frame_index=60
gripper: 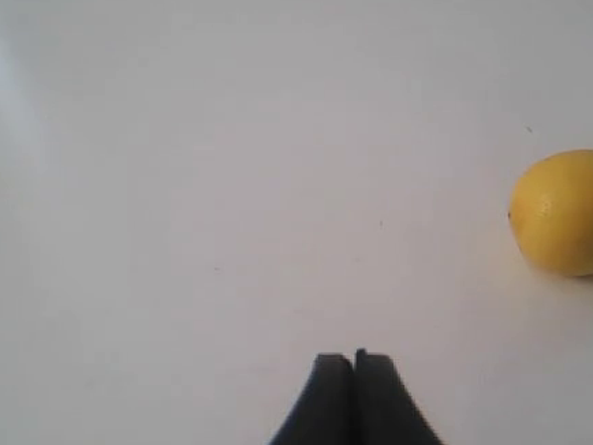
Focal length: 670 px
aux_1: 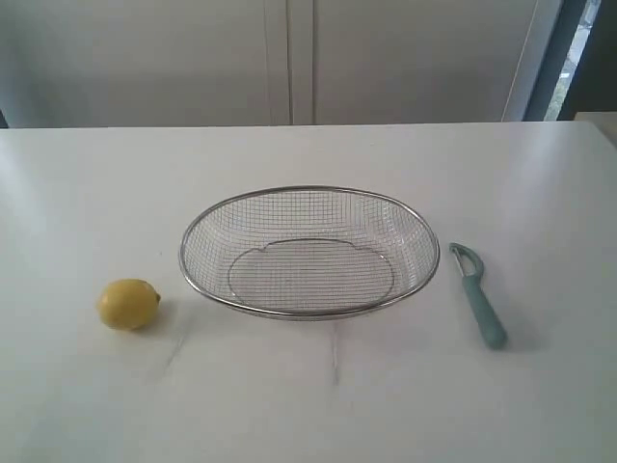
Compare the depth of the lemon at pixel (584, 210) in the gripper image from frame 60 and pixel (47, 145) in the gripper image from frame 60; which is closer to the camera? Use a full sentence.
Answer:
Of the lemon at pixel (584, 210) in the gripper image from frame 60 and pixel (47, 145) in the gripper image from frame 60, the camera is closer to the lemon at pixel (584, 210) in the gripper image from frame 60.
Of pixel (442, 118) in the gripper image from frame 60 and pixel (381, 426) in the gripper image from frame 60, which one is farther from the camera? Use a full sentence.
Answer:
Depth comparison of pixel (381, 426) in the gripper image from frame 60 and pixel (442, 118) in the gripper image from frame 60: the farther is pixel (442, 118) in the gripper image from frame 60.
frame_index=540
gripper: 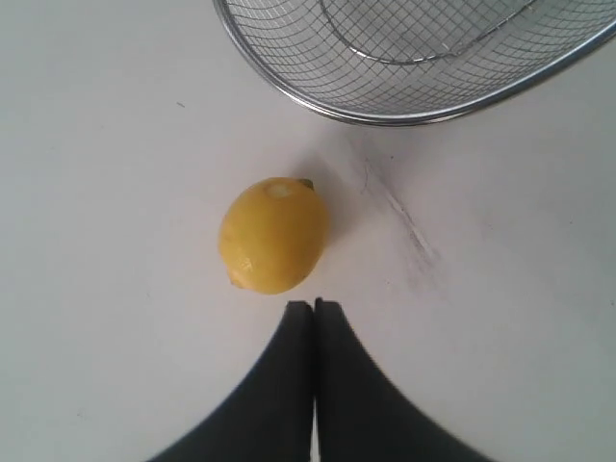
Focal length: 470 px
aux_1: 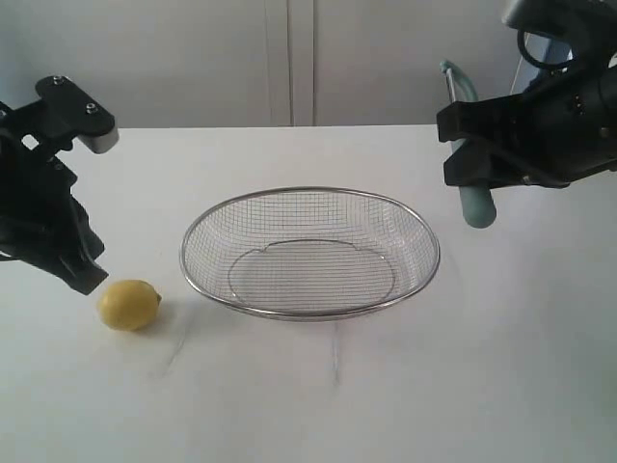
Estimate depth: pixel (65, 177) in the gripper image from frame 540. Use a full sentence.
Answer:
The image puts pixel (65, 177) in the gripper image from frame 540 at a depth of 319 millimetres.
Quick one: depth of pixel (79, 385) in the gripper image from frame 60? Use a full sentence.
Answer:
The camera's distance to pixel (79, 385) in the gripper image from frame 60 comes out to 282 millimetres.
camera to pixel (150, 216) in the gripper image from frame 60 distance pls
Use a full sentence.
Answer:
Pixel (150, 216) in the gripper image from frame 60 is at a depth of 363 millimetres.
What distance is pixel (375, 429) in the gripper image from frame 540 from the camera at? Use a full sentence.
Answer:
Along the camera's viewing axis, pixel (375, 429) in the gripper image from frame 540 is 66 millimetres out.
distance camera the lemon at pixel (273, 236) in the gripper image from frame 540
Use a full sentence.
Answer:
The lemon at pixel (273, 236) in the gripper image from frame 540 has a depth from the camera of 236 millimetres.
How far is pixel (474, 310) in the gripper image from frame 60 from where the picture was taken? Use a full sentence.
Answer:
Seen from the camera, pixel (474, 310) in the gripper image from frame 60 lies at a depth of 292 millimetres.
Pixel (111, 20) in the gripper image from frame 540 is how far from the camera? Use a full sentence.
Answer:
The distance between the lens and pixel (111, 20) in the gripper image from frame 540 is 323 millimetres.
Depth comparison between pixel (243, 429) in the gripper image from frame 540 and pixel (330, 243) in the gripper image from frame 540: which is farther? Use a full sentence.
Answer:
Comparing how far pixel (243, 429) in the gripper image from frame 540 and pixel (330, 243) in the gripper image from frame 540 are from the camera, the farther is pixel (330, 243) in the gripper image from frame 540.
